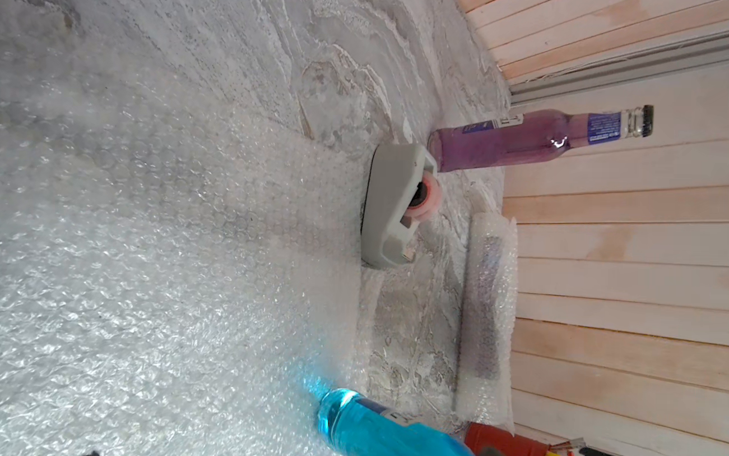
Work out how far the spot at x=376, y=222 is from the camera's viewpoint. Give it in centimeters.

38.6 centimeters

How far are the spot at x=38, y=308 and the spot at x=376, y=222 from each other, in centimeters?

28.8 centimeters

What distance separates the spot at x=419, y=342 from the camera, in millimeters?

511 millimeters

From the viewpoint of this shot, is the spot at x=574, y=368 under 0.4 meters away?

no

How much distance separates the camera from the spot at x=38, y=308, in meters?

0.154 meters

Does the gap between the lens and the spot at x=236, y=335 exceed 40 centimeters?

no

